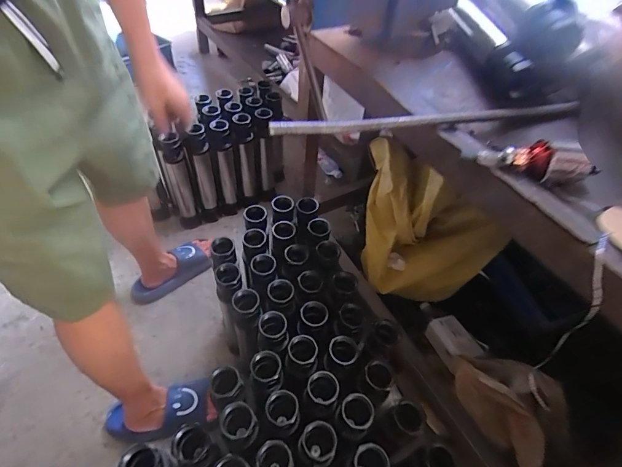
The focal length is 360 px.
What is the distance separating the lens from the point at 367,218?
3.400 ft

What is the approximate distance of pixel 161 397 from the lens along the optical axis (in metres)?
0.84

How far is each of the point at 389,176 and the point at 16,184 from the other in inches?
32.36

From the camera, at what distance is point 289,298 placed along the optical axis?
74.2 centimetres

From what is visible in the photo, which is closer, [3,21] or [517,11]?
[3,21]

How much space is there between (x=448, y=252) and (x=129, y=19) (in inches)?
32.01

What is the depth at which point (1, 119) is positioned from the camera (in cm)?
42.2

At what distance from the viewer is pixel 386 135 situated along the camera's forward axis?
114.5 cm

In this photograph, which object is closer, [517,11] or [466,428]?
[517,11]

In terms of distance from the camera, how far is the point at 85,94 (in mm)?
517

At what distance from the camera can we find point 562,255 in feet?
1.35

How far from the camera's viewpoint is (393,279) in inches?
40.55

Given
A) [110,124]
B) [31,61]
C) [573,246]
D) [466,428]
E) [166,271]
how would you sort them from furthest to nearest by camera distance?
[166,271], [466,428], [110,124], [31,61], [573,246]

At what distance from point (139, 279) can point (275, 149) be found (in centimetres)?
64.1

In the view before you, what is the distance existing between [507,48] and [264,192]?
96.6cm

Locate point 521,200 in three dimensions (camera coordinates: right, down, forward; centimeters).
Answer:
(25.5, -4.0, 43.8)

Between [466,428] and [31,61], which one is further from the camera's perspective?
[466,428]

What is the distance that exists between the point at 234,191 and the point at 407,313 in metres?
0.72

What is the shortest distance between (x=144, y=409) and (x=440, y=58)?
3.109 feet

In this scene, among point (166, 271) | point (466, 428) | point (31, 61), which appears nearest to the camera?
point (31, 61)

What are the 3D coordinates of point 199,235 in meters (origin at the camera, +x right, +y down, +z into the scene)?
(-0.393, 0.008, 1.272)

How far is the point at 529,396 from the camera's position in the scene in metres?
0.74

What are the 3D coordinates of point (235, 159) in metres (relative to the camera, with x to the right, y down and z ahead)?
(-0.253, -0.249, 1.212)
